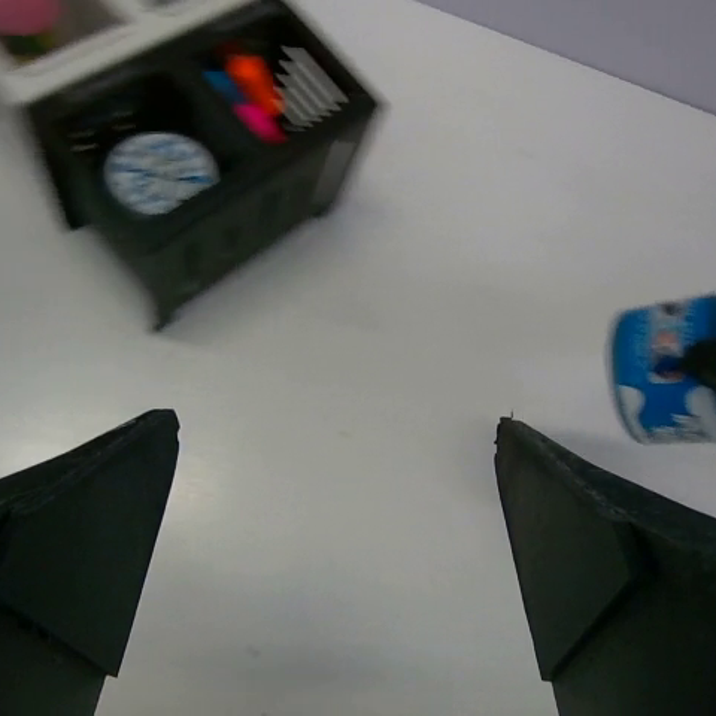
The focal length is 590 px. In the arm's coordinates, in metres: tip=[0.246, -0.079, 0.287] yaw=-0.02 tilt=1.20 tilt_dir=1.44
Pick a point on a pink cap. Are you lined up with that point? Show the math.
Pink cap: pixel (9, 21)
Spot straight below the gripper: (233, 502)
Error right in the image: about -0.153 m
Error up in the image: about 0.247 m
Image right, in the arm's axes = (cos(yaw), sin(yaw)) = (cos(-0.02), sin(-0.02)) = (1.000, -0.020)
Image up, in the arm's axes = (-sin(yaw), cos(yaw)) = (0.020, 1.000)
Move = error right * image right + error up * image up = -0.153 * (1.000, -0.020) + 0.247 * (0.020, 1.000) = (-0.148, 0.250) m
Target = tip + move = (0.246, -0.079) + (-0.148, 0.250) = (0.098, 0.171) m
Distance to move = sqrt((-0.148)^2 + 0.250^2) = 0.291 m
Lined up (within 0.02 m)? 0.291 >= 0.02, so no
